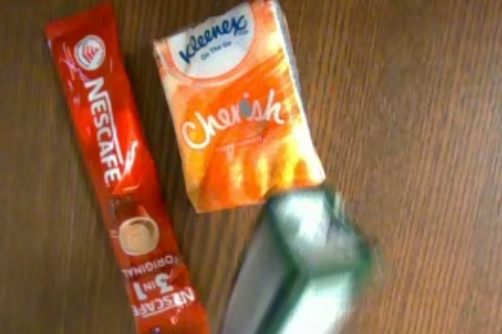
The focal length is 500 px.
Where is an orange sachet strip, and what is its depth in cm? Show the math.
Location: (81, 34)
Opposite edges: (93, 189), (155, 171)
Apparent span = √((155 - 93)² + (189 - 171)²) = 65 px
Physical span ≈ 2.9 cm
Distance from the camera = focal length · physical span / apparent span = 500 · 2.9 / 65 = 22.3 cm
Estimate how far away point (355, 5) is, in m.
0.207
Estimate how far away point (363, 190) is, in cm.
21.3
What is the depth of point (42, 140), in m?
0.236
